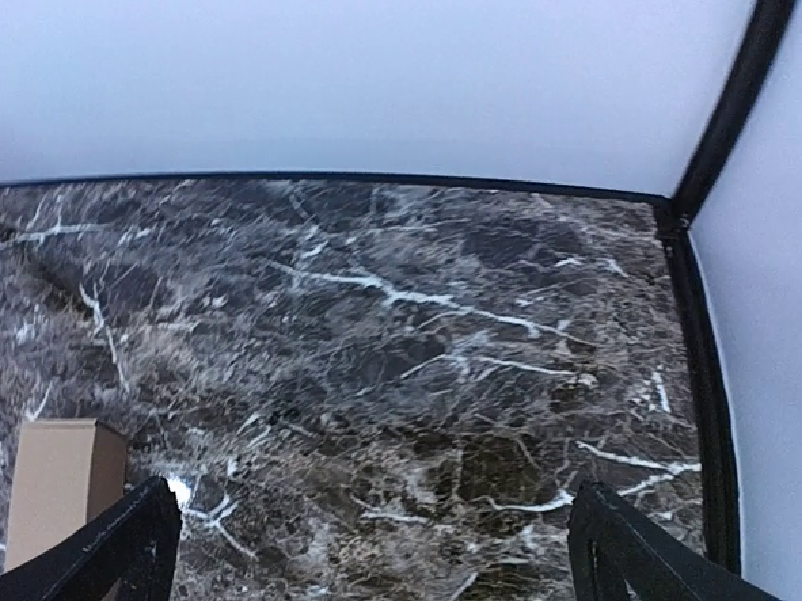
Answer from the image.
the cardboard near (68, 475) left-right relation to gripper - left
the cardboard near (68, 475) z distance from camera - 29 centimetres
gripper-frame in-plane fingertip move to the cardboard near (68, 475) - 24 centimetres to the left and 18 centimetres down
